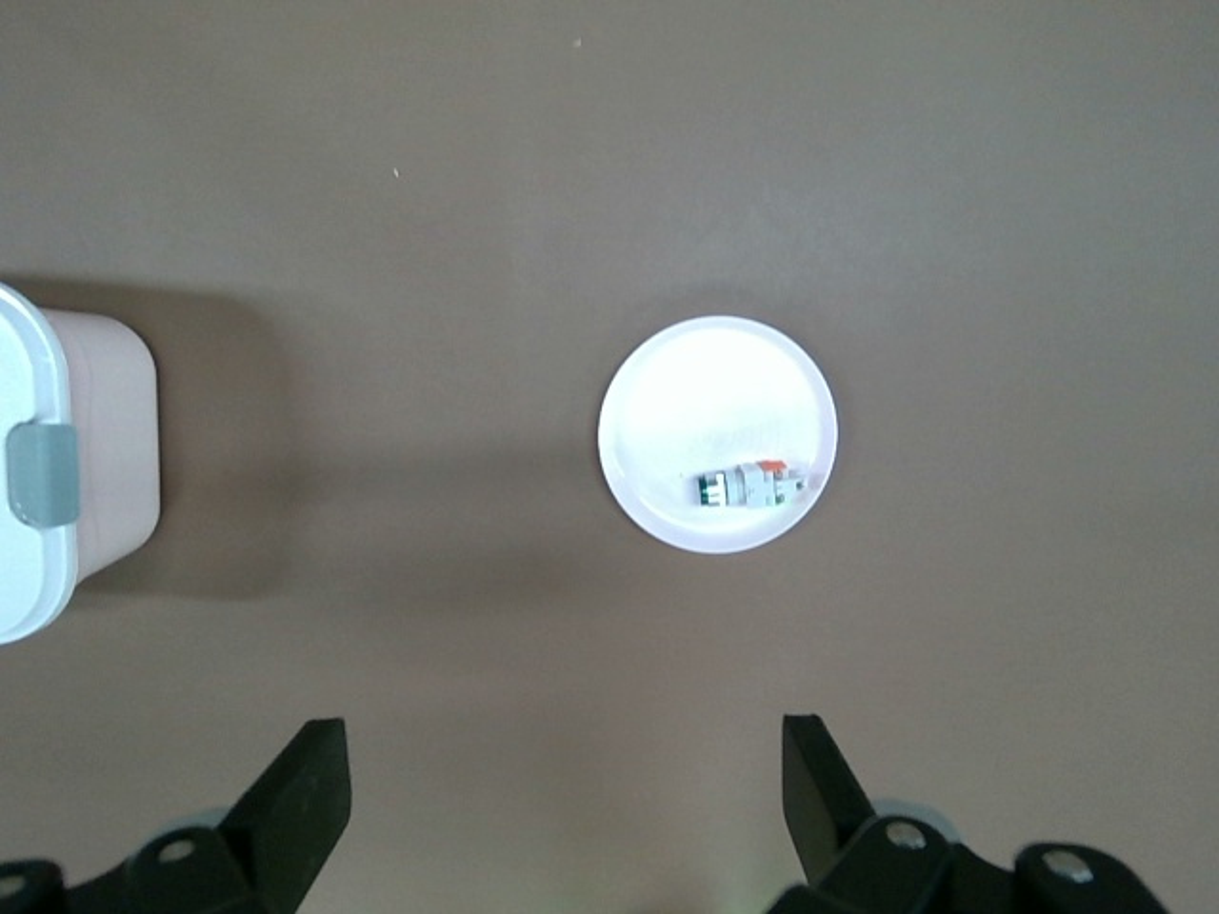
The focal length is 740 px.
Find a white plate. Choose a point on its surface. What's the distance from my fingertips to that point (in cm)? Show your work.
Where the fingertips would meet: at (565, 728), depth ≈ 16.4 cm
White plate: at (717, 395), depth ≈ 58.3 cm
Ahead = object depth - fingertip depth = 58.3 - 16.4 = 41.9 cm
Right of the fingertips ≈ 9.2 cm
Down from the fingertips ≈ -11.1 cm
Straight-line distance = √(ahead² + right² + down²) = √(41.9² + 9.2² + (-11.1)²) = 44.3 cm
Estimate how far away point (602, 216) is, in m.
0.566
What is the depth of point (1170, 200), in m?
0.553
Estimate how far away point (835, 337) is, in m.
0.577
